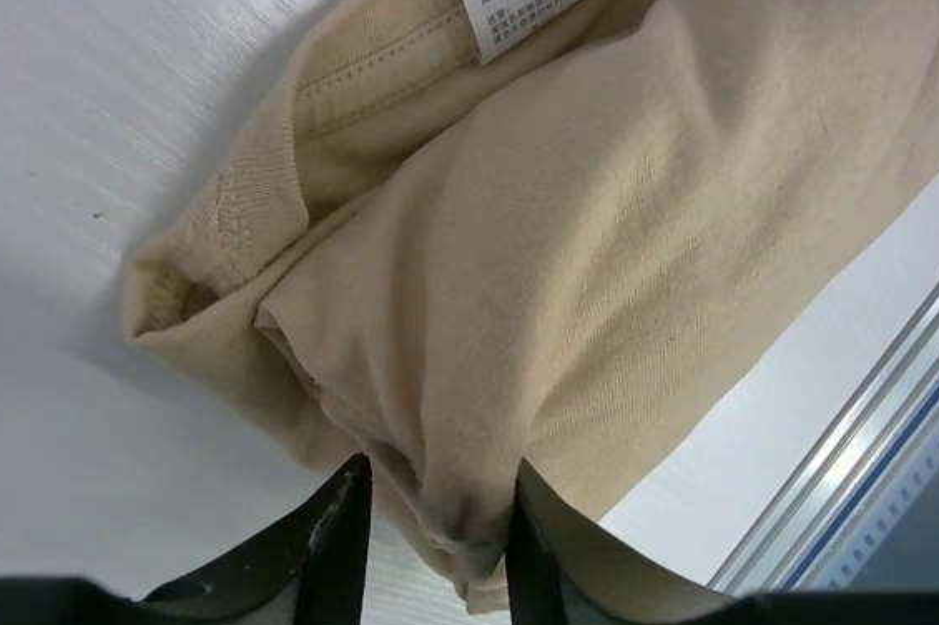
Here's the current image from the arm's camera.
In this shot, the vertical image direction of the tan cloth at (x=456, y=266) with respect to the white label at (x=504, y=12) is down.
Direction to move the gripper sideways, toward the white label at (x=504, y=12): right.
